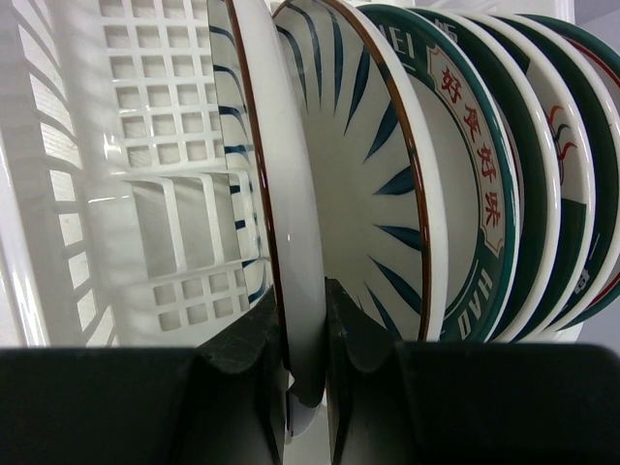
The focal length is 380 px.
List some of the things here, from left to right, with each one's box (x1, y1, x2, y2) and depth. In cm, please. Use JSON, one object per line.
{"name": "white plastic dish rack", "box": [0, 0, 265, 346], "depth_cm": 21.7}
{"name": "white plate", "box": [208, 0, 326, 407], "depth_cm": 9.0}
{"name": "green and white plate", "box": [274, 0, 448, 340], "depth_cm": 13.1}
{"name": "green and white plate", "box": [359, 5, 519, 341], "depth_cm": 15.0}
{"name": "green and white plate", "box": [414, 9, 560, 341], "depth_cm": 14.4}
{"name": "green and white plate", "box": [463, 13, 596, 338], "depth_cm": 15.0}
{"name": "green and white plate", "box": [501, 16, 620, 330], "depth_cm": 15.7}
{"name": "green and white plate", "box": [529, 16, 620, 328], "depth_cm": 17.6}

